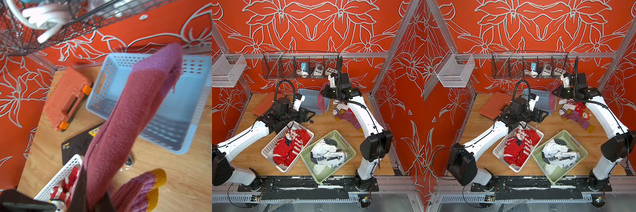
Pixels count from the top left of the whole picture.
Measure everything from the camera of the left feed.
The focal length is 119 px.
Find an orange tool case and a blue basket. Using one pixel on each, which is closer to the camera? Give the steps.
Orange tool case: at (66, 99), depth ≈ 55.3 cm
Blue basket: at (117, 60), depth ≈ 44.3 cm
Comparison: 44.3 < 55.3
Answer: blue basket
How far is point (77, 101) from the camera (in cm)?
52.9
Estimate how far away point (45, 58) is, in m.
0.754
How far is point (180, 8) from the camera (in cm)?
28.7
